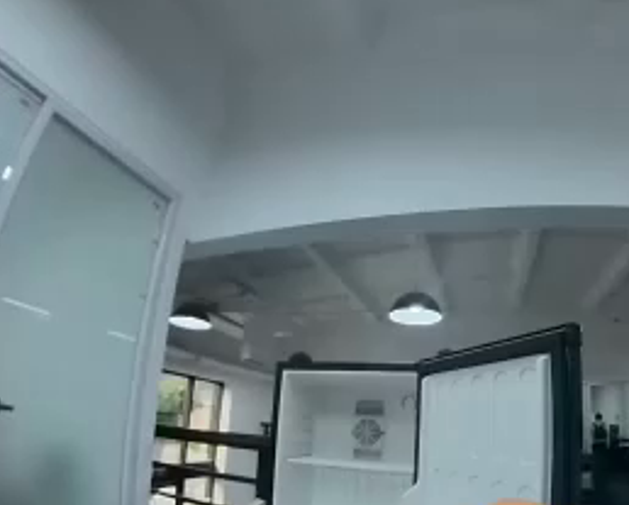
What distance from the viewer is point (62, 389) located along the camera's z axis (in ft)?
5.321

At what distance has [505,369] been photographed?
521 mm

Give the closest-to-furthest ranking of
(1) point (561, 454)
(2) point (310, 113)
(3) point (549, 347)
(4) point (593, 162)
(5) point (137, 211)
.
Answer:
1. (1) point (561, 454)
2. (3) point (549, 347)
3. (4) point (593, 162)
4. (5) point (137, 211)
5. (2) point (310, 113)

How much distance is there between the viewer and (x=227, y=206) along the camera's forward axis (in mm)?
2548

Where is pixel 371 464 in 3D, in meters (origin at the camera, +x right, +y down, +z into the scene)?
(0.145, 0.578, 0.887)

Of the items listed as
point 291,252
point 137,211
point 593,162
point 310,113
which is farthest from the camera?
point 291,252

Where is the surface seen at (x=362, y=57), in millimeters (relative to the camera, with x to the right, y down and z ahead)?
(294, -1399, 2616)

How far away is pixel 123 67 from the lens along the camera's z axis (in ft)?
7.243

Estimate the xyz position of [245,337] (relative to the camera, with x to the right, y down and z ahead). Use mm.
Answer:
(-1051, 1225, 5398)

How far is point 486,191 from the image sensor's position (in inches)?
70.56

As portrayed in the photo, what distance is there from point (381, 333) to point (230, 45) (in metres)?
3.517

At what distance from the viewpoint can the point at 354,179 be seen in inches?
85.75

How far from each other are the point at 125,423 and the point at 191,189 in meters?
1.573

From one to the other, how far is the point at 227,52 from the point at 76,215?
1740 mm

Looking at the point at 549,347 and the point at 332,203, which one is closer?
the point at 549,347

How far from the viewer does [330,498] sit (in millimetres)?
937

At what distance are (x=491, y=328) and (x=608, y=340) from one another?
58.03 inches

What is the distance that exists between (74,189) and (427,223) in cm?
187.8

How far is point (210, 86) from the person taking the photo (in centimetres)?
293.4

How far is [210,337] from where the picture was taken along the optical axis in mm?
5295

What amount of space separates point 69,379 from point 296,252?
2.815 meters

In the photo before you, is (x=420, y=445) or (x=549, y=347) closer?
(x=549, y=347)

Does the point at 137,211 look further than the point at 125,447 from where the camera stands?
Yes
